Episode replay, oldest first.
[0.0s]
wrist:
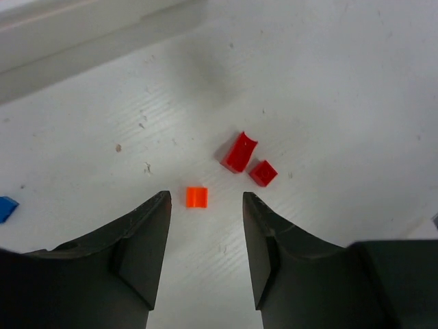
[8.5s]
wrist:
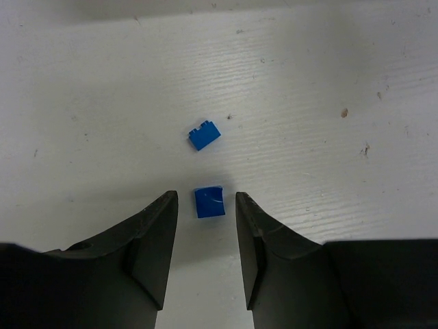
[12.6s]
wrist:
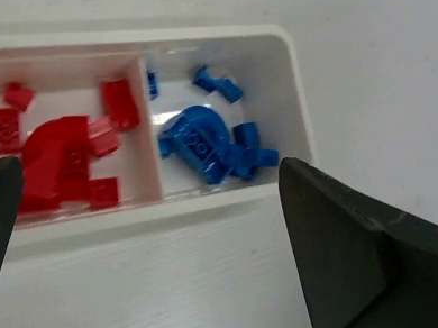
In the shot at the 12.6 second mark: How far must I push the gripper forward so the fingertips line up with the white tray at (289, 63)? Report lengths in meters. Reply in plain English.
0.111 metres more.
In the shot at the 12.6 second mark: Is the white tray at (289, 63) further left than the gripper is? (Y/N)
N
